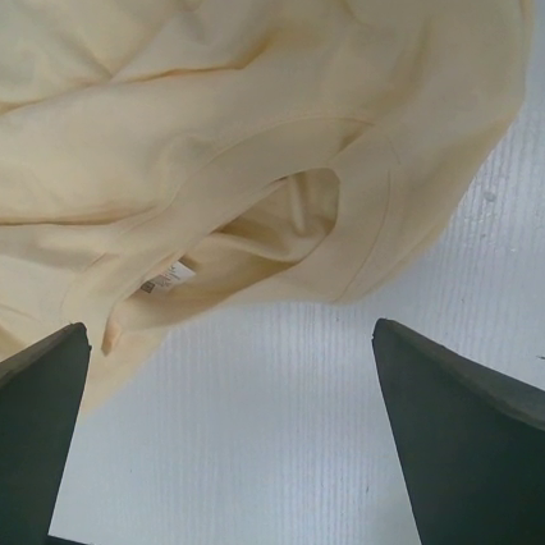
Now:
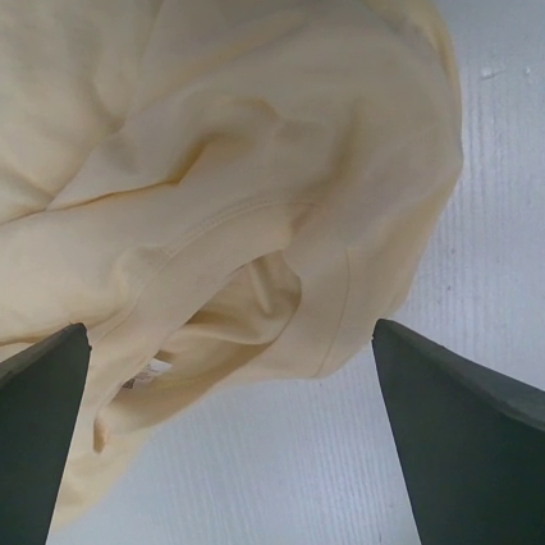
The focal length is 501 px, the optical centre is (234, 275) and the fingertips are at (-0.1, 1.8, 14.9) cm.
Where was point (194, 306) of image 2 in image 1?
[230, 211]
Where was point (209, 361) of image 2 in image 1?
[231, 276]
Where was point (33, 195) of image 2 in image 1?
[96, 69]
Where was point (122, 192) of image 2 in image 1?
[185, 70]
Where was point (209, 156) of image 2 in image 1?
[277, 49]
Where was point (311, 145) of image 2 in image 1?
[379, 56]
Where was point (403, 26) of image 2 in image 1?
out of view
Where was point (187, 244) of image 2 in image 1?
[236, 143]
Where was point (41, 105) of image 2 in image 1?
out of view
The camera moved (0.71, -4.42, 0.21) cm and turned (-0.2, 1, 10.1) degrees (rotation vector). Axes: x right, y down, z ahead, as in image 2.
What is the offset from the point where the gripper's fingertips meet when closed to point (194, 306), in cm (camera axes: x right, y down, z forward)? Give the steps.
Same point in image 1: (230, 211)
Lens distortion: small
Corrected for the turn = (230, 211) rotated by (0.2, -1, -10.1) degrees = (210, 212)
Shift in y = 212 − 306 = -94 px
Pixels from centre = 212 − 275 = -63 px
Depth = (focal length × move down − pixels from centre × move ahead) ÷ shift = (501 × (-4.42) − (-63) × 0.21) ÷ (-94) = (-2214.42 − (-13.23)) ÷ (-94) = -2201.19 ÷ (-94) = 23.4 cm
Right of the camera = (x − centre x) × depth ÷ focal length = (194 − 234) × 23.4 ÷ 501 = -1.9 cm
Down from the camera = (y − centre y) × depth ÷ focal length = (306 − 275) × 23.4 ÷ 501 = 1.4 cm
From the fingertips = (right, down, depth) − fingertips = (-1.9, 1.4, 23.4) − (-0.1, 1.8, 14.9) = (-1.8, -0.4, 8.5) cm
Between the fingers? no
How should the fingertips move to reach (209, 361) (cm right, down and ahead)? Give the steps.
Same point in image 1: (231, 276)
Lens distortion: small
Corrected for the turn = (231, 276) rotated by (0.2, -1, -10.1) degrees = (222, 276)
Shift in y = 276 − 361 = -85 px
Pixels from centre = 276 − 275 = 1 px
Depth = (focal length × move down − pixels from centre × move ahead) ÷ shift = (501 × (-4.42) − 1 × 0.21) ÷ (-85) = (-2214.42 − 0.21) ÷ (-85) = -2214.63 ÷ (-85) = 26.1 cm
Right of the camera = (x − centre x) × depth ÷ focal length = (209 − 234) × 26.1 ÷ 501 = -1.3 cm
Down from the camera = (y − centre y) × depth ÷ focal length = (361 − 275) × 26.1 ÷ 501 = 4.5 cm
From the fingertips = (right, down, depth) − fingertips = (-1.3, 4.5, 26.1) − (-0.1, 1.8, 14.9) = (-1.2, 2.7, 11.2) cm
Between the fingers? no
